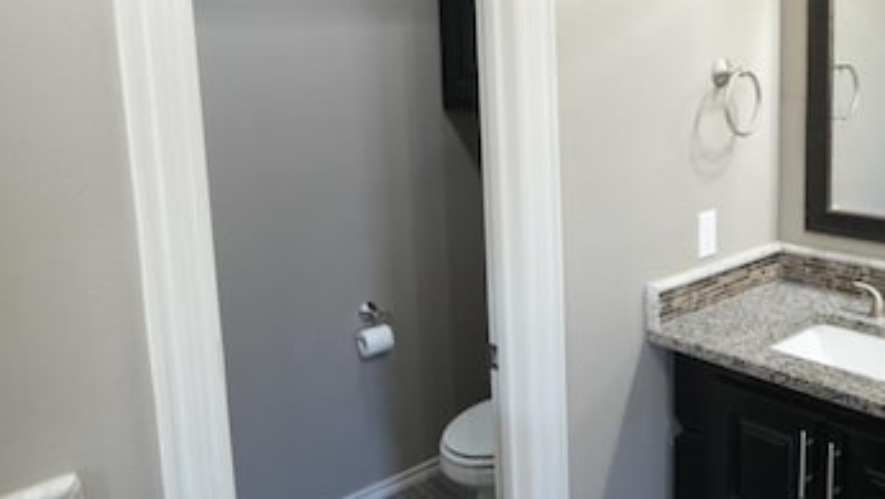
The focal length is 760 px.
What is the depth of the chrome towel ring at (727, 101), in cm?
206.7
